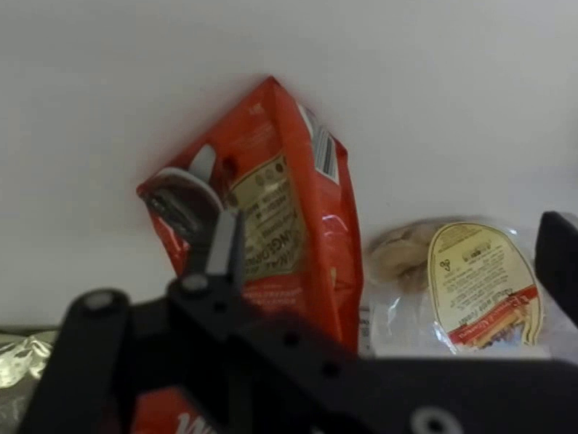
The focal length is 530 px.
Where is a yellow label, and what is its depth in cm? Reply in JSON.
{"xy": [482, 282], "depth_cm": 35.6}
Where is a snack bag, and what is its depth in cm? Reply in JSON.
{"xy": [262, 167], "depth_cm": 25.4}
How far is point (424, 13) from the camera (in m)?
0.26
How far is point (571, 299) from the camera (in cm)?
14.1
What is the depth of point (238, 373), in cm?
9.6
